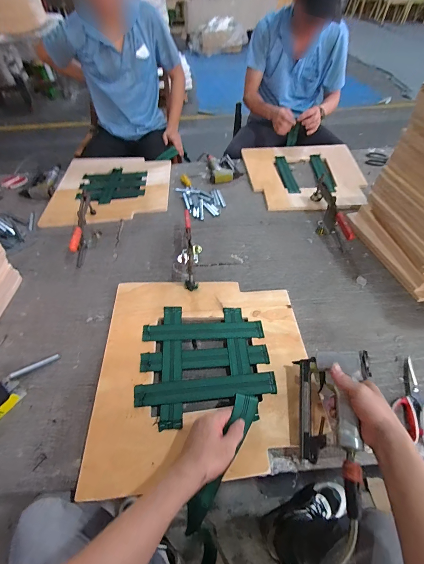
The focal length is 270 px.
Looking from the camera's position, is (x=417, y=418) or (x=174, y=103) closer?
(x=417, y=418)

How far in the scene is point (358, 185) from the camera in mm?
1052

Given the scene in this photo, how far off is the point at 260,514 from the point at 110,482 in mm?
625

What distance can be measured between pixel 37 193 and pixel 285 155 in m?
1.079

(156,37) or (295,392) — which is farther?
(156,37)

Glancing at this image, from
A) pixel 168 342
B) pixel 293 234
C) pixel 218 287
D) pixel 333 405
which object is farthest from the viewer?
pixel 293 234

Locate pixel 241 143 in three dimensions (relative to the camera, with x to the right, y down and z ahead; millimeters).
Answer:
(153, -725, 1408)

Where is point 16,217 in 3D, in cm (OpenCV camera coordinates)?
(-72.6, -23.8, 97.0)

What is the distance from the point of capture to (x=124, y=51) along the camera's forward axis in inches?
45.34

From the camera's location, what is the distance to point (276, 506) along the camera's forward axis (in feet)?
2.801

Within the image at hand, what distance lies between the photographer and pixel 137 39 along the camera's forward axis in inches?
44.98

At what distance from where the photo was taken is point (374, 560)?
1.332ft

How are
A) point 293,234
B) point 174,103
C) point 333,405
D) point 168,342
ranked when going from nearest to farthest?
point 333,405
point 168,342
point 293,234
point 174,103

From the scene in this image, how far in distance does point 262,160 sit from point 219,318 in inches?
34.07

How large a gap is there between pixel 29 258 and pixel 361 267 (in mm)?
1036

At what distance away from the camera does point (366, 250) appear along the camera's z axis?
84.9 centimetres

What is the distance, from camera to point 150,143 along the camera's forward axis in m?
1.390

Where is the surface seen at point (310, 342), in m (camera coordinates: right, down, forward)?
(0.238, 0.150, 0.659)

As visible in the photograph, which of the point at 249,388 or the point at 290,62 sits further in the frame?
the point at 290,62

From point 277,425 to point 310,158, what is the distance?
1.121 m

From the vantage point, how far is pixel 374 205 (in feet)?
2.838

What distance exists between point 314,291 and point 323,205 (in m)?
0.407

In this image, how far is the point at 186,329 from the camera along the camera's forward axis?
2.202ft
